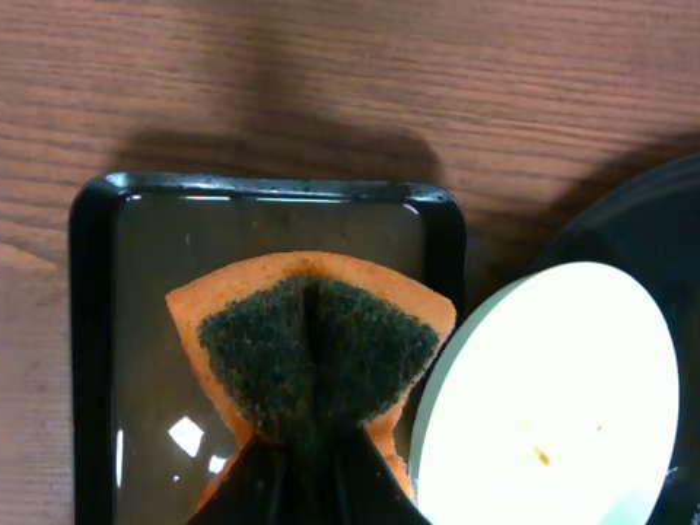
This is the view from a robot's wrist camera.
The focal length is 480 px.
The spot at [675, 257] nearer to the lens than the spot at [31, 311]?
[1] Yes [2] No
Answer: 2
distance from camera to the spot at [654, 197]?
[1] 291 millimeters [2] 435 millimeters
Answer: 1
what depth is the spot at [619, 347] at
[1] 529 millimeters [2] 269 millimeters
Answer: 2
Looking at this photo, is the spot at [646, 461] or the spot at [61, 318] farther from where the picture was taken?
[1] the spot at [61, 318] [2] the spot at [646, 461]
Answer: 2
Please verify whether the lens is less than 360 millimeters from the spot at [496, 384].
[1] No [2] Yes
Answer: 2
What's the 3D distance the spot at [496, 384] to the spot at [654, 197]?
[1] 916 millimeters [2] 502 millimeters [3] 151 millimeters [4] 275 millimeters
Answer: 3
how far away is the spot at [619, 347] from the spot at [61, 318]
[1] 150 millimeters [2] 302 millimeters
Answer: 2
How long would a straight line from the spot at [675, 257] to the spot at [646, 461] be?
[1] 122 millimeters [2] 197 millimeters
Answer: 1
